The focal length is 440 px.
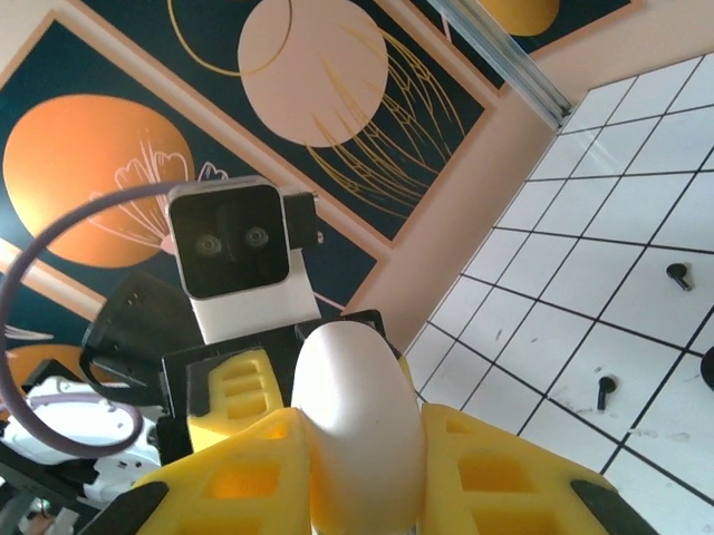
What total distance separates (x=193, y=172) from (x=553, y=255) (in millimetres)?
558

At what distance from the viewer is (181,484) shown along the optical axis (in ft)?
0.206

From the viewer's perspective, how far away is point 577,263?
55.1cm

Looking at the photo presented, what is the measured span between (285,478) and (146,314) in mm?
221

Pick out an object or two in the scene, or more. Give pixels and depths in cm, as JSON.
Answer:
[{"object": "case", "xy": [357, 414], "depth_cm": 7.6}]

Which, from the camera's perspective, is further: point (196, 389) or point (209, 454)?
point (196, 389)

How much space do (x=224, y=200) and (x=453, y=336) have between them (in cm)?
56.8

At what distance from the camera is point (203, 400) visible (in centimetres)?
12.6

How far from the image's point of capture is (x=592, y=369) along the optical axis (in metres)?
0.446

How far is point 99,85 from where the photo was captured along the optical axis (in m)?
0.660

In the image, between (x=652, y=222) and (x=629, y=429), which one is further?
(x=652, y=222)

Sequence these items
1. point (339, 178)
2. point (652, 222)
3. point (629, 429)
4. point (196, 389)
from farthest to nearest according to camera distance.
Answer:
point (339, 178) → point (652, 222) → point (629, 429) → point (196, 389)

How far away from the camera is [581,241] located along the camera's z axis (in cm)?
56.9

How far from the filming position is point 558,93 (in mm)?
828

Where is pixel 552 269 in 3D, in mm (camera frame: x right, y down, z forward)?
(261, -4, 584)

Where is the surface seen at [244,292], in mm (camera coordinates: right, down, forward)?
(-45, 8, 177)

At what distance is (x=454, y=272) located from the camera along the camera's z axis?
81.1 centimetres

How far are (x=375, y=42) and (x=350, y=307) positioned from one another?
0.463 metres
